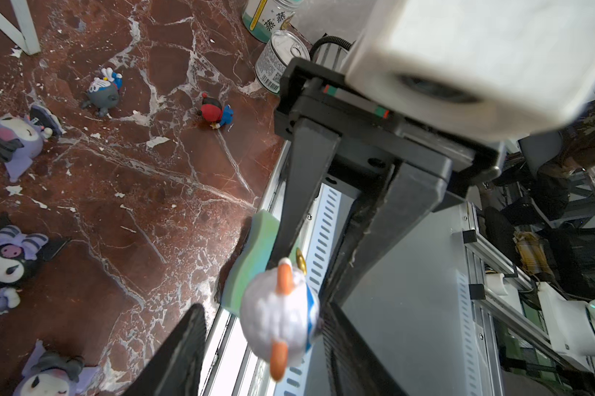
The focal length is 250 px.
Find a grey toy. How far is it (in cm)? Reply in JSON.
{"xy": [104, 89], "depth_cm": 26.2}
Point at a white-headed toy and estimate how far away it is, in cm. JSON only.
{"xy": [279, 310], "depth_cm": 8.0}
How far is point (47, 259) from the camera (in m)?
0.20
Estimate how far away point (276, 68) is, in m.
0.39
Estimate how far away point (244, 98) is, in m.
0.40
